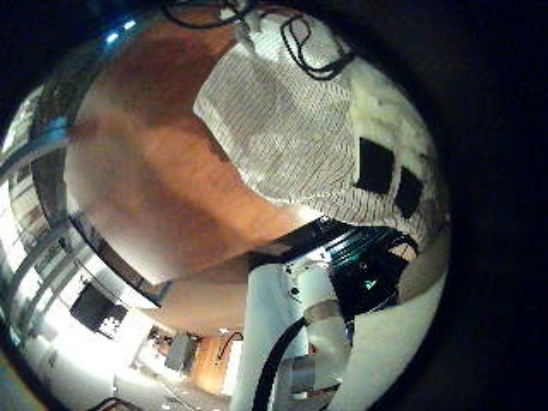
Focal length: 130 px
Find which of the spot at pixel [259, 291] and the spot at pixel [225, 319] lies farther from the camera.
spot at pixel [225, 319]
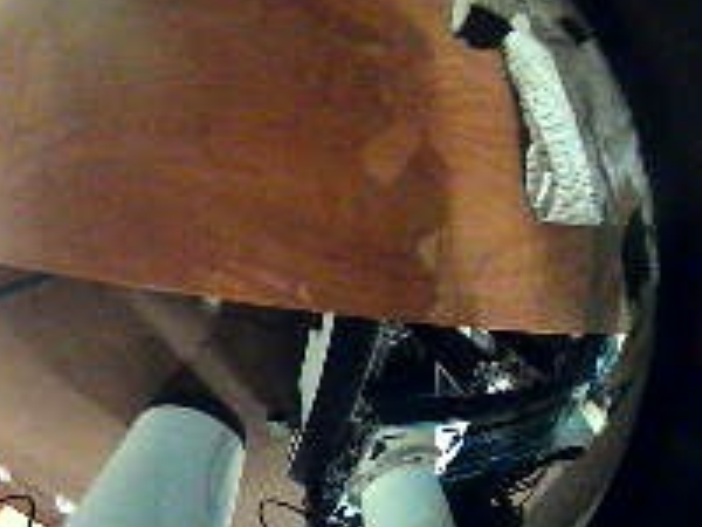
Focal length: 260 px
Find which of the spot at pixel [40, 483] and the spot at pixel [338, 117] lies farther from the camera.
spot at pixel [40, 483]
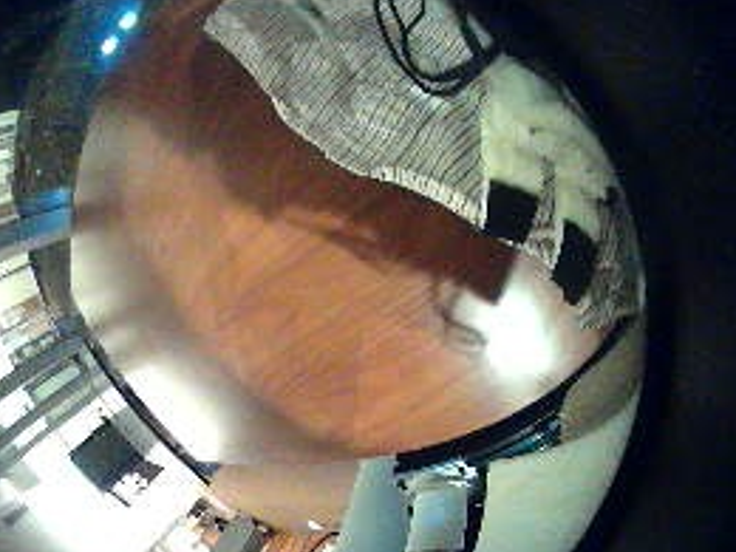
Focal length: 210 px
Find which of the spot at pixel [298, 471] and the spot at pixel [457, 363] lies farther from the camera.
spot at pixel [298, 471]
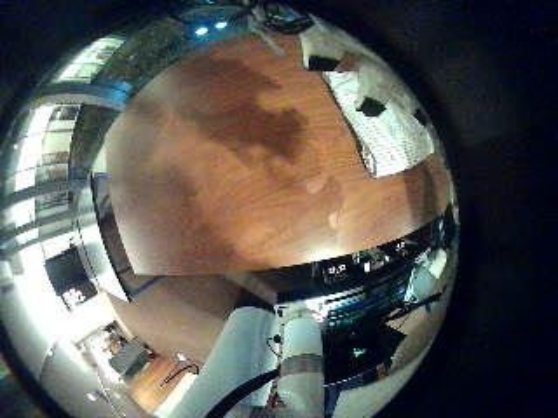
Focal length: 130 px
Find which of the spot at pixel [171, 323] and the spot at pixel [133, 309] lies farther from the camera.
spot at pixel [133, 309]
